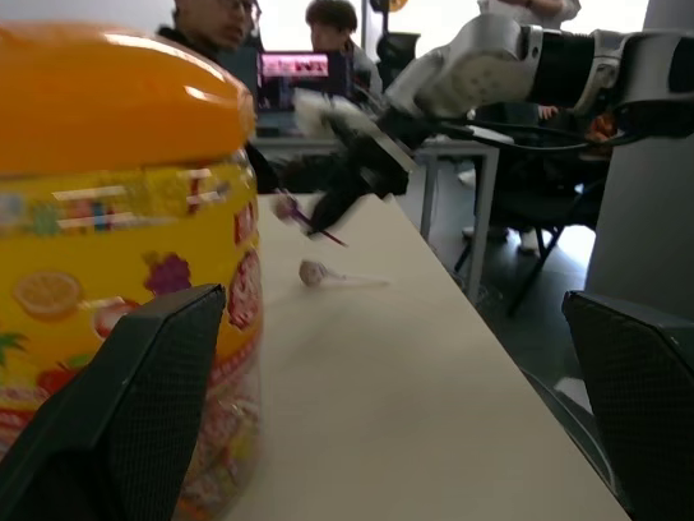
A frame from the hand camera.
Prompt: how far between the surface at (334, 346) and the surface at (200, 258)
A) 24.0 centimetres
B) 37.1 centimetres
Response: A

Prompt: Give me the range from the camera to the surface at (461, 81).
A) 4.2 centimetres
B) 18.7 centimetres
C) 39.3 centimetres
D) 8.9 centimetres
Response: C

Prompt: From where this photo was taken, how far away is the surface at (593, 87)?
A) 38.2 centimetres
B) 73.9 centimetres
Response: A

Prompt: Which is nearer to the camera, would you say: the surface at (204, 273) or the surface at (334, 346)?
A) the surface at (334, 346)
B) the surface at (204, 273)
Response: B

